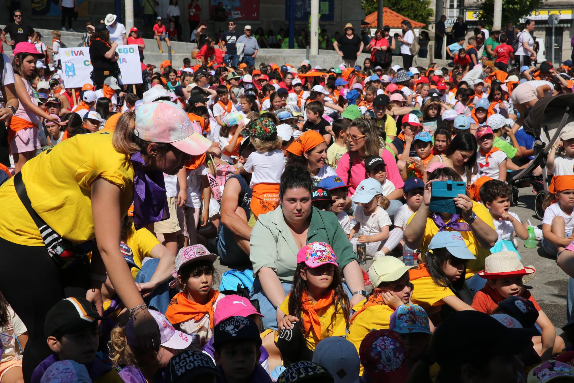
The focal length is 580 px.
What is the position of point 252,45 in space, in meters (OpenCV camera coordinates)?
(-1.29, -5.43, 21.53)

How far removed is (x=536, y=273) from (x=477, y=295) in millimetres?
2445

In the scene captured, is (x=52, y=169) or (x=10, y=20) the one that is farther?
(x=10, y=20)

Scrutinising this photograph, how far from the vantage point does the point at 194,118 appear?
26.6 feet

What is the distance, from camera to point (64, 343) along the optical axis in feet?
8.86

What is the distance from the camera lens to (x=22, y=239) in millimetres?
2707

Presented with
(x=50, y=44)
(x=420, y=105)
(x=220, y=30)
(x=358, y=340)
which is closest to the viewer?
(x=358, y=340)

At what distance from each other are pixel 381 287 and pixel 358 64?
69.5 feet

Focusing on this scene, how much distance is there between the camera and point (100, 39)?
11500mm

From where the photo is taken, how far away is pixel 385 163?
7125mm

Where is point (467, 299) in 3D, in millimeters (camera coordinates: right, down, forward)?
(1265, 755, 4039)

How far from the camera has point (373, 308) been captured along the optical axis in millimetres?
3611

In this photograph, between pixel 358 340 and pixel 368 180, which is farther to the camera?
pixel 368 180

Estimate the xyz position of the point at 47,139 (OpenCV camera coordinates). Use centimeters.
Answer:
(-353, -77, 852)

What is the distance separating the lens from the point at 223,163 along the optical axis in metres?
8.09

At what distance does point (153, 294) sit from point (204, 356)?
171 centimetres

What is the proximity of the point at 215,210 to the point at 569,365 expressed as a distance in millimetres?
5100

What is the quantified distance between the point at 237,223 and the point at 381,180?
8.05ft

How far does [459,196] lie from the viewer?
4188 millimetres

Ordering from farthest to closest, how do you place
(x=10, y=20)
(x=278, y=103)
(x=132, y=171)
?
(x=10, y=20) → (x=278, y=103) → (x=132, y=171)

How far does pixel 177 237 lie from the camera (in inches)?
245

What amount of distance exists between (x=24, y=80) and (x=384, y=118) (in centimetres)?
574

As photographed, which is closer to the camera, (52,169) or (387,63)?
(52,169)
